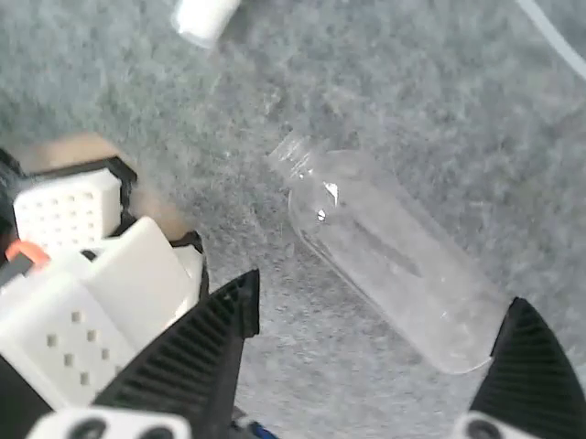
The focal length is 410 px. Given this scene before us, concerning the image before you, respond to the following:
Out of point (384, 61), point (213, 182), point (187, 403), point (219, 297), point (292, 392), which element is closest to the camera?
point (187, 403)

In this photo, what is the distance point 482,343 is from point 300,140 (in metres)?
0.131

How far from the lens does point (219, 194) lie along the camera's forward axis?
195mm

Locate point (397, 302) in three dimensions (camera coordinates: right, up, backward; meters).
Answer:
(0.046, -0.040, -0.200)

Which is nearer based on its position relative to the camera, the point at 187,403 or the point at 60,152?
the point at 187,403

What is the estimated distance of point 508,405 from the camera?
0.266 ft

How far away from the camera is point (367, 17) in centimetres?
14.8

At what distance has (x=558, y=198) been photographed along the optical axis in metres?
0.163

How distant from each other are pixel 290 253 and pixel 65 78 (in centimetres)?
13.0

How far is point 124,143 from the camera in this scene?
0.195 meters

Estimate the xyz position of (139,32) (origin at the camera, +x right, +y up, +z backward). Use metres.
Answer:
(-0.066, 0.077, -0.170)

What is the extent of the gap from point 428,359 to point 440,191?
0.304ft

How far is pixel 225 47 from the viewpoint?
16.5 cm

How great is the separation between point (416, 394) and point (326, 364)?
50mm

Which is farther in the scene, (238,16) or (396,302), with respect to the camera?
(396,302)

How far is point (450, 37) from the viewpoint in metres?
0.146

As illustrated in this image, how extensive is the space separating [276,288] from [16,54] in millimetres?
164

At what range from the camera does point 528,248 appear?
0.174 metres

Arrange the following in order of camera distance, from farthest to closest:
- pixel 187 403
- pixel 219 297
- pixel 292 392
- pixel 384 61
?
pixel 292 392 → pixel 384 61 → pixel 219 297 → pixel 187 403

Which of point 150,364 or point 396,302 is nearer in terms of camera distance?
point 150,364

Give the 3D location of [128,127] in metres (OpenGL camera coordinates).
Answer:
(-0.080, 0.043, -0.190)

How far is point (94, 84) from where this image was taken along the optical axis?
0.606 feet
